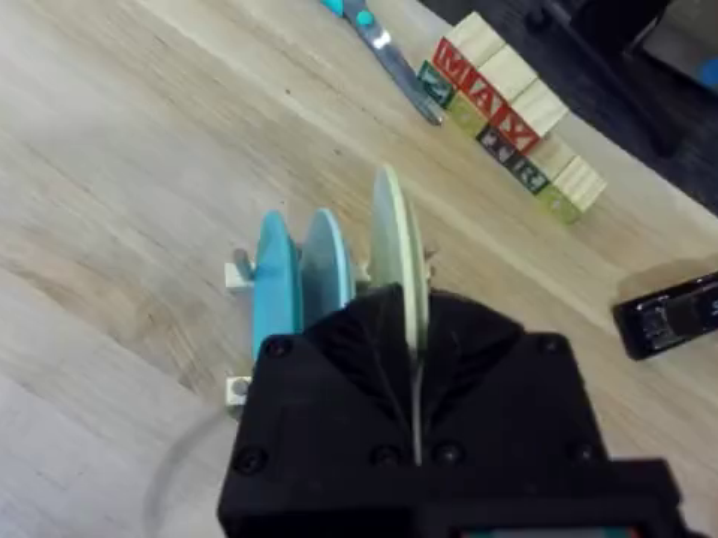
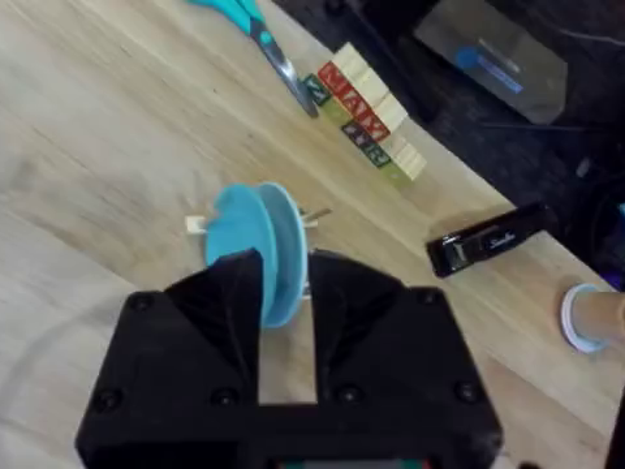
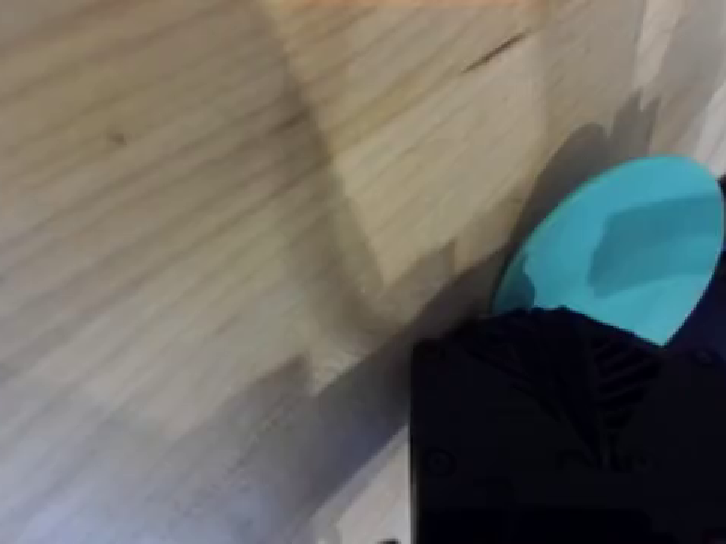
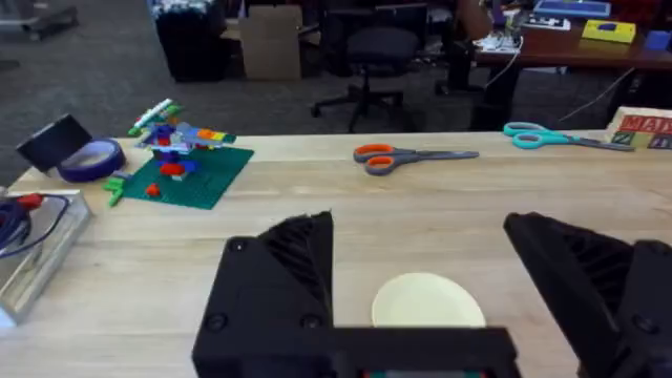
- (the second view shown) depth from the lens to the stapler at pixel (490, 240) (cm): 48.8
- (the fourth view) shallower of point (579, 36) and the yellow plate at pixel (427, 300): yellow plate at pixel (427, 300)
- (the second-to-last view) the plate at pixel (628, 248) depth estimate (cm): 19.5
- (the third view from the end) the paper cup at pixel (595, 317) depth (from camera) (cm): 56.5
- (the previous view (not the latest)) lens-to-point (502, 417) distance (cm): 13.7
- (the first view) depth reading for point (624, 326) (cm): 36.8
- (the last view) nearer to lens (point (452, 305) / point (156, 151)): point (452, 305)
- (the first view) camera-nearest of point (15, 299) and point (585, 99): point (15, 299)
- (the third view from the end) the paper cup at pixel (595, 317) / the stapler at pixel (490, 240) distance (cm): 18.6
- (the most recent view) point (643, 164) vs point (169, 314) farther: point (643, 164)
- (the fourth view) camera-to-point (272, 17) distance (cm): 293.2
